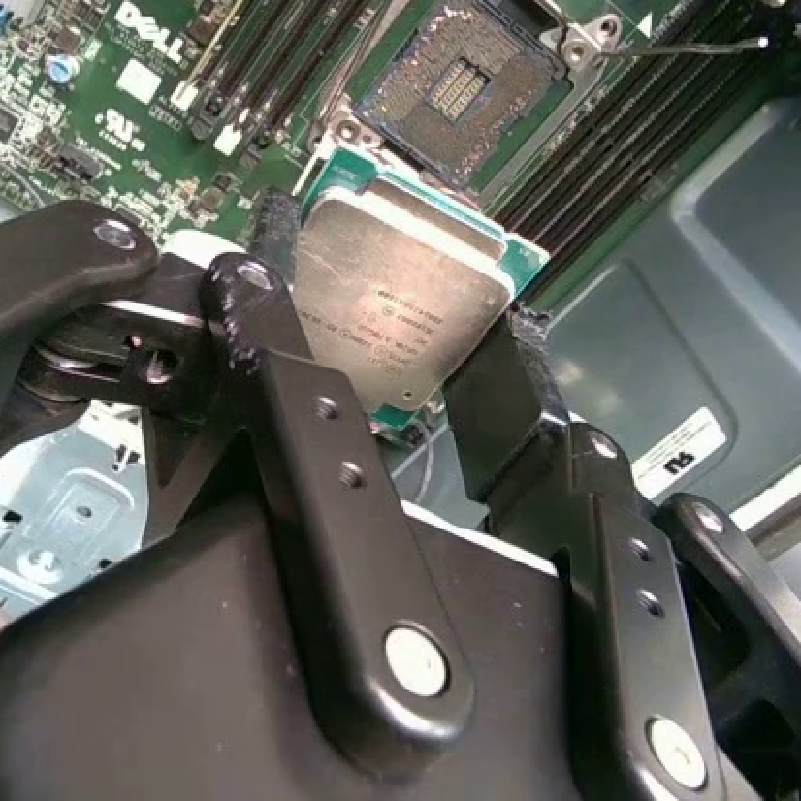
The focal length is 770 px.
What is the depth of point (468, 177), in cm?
29.3
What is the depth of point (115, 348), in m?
0.106
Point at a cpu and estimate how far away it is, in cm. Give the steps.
Location: (396, 307)
Opposite edges: (300, 204), (474, 351)
Size in pixels = sqrt((474 - 300)^2 + (351 - 204)^2) = 228 px
True size ≈ 4.4 cm
Distance from the camera = focal length * true size / size in pixels = 770 * 4.4 / 228 = 14.9 cm
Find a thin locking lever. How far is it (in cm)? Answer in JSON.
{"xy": [699, 45], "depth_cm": 26.5}
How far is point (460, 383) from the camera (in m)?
0.153
